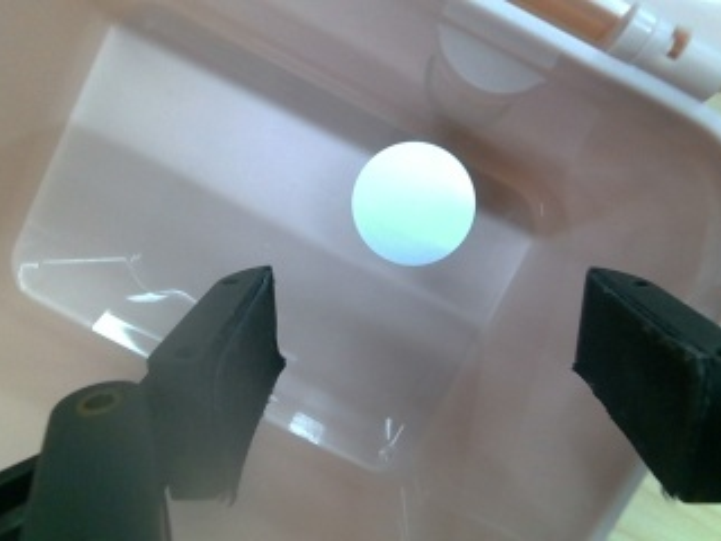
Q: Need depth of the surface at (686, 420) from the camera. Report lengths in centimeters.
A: 6.6
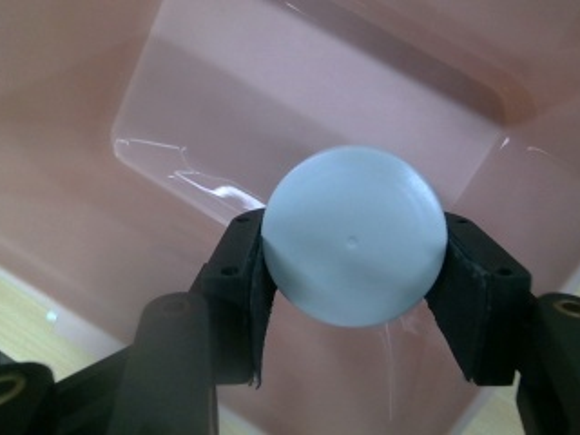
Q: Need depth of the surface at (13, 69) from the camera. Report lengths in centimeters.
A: 18.3
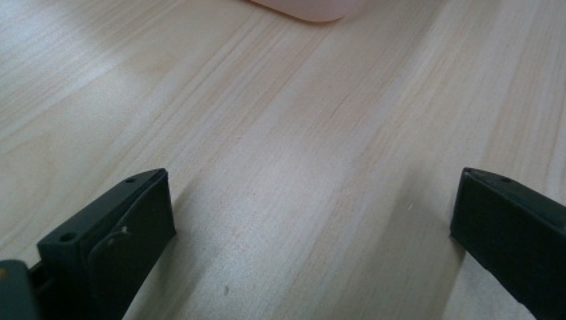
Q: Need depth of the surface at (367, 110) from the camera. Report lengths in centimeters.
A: 14.7
